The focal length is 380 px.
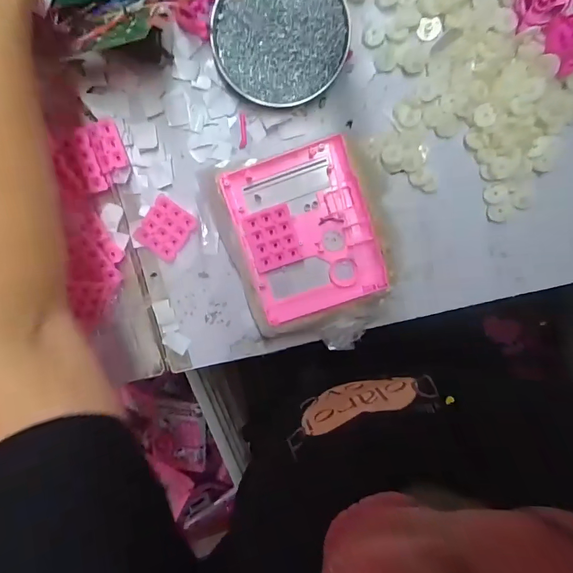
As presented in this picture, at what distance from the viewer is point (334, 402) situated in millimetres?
334

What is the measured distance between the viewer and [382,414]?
0.988 ft

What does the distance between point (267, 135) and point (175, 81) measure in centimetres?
11.3

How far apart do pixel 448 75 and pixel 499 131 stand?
8.0cm

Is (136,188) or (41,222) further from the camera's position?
(136,188)

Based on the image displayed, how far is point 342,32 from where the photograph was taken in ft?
1.254

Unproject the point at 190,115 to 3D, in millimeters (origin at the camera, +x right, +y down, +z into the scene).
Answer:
(-103, -184, 413)

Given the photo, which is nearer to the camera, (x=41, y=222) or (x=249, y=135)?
(x=41, y=222)

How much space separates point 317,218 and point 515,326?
791 mm

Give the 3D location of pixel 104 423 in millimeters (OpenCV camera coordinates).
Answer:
(-118, 89, 248)

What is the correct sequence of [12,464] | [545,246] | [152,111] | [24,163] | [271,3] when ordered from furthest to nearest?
1. [545,246]
2. [152,111]
3. [271,3]
4. [24,163]
5. [12,464]

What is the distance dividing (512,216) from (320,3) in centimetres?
30.0

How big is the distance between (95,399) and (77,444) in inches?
1.08

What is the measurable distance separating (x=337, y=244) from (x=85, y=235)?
25.9cm

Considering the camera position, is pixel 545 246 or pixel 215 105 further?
pixel 545 246

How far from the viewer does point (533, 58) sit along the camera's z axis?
1.272 feet

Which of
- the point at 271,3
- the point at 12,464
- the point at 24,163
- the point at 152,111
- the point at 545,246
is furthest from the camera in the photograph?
the point at 545,246

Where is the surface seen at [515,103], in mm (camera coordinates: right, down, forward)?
(240, -192, 404)

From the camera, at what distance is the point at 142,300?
437 mm

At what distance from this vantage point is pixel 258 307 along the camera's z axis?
0.409 metres

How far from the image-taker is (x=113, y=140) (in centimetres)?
39.8

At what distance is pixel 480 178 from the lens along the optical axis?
1.359ft

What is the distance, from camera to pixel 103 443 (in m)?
0.246
